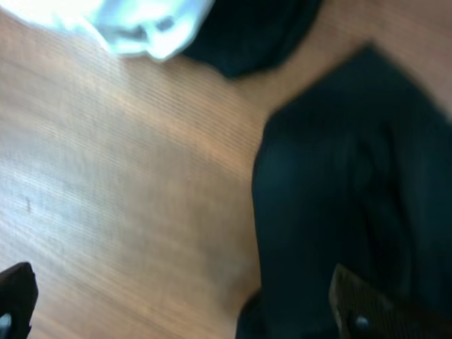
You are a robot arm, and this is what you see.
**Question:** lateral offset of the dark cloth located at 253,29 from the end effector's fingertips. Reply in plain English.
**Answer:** The left/right gap between the gripper fingers and the dark cloth located at 253,29 measures 3.8 centimeters right.

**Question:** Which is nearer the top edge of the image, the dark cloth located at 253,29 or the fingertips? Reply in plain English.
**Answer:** The dark cloth located at 253,29 is closer to the top edge than the fingertips.

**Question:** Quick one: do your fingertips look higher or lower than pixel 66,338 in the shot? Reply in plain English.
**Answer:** In the shot, the fingertips appear higher than pixel 66,338.

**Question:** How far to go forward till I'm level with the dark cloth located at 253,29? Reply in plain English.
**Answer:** The along-axis distance from the fingertips to the dark cloth located at 253,29 works out to 11.4 centimeters.

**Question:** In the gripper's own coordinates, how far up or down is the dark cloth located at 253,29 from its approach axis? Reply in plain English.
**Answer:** In the tool frame, the vertical correction needed to align with the dark cloth located at 253,29 is 6.8 centimeters up.

